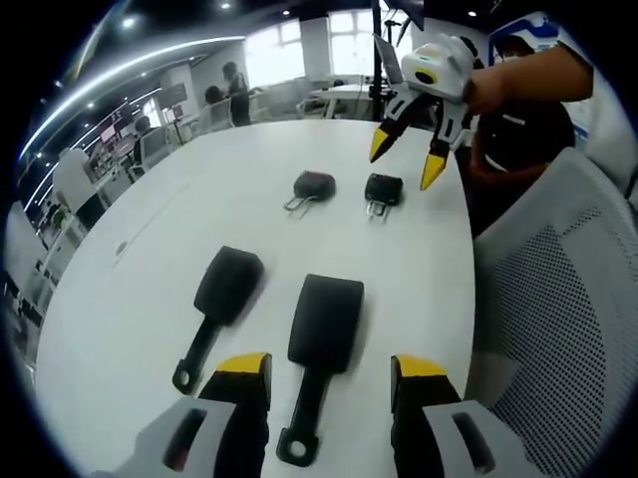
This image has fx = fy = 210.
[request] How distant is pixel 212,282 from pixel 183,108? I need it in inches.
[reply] That's roughly 140.9 inches.
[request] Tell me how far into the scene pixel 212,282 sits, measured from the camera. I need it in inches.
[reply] Roughly 7.1 inches from the viewpoint.
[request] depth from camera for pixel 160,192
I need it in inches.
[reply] It's roughly 15.6 inches from the lens.
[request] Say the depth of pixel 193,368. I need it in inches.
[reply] Roughly 5.7 inches.
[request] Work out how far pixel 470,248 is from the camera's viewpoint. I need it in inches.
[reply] About 8.4 inches from the camera.
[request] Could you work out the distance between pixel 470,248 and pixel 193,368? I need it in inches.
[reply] Roughly 12.8 inches in a straight line.
